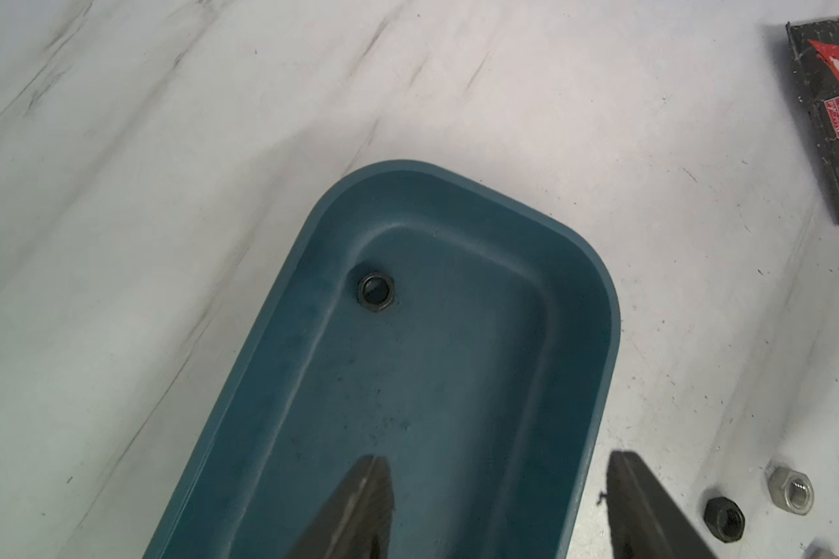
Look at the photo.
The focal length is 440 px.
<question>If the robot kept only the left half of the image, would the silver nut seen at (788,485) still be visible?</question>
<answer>no</answer>
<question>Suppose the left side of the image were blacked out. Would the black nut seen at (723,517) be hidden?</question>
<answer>no</answer>
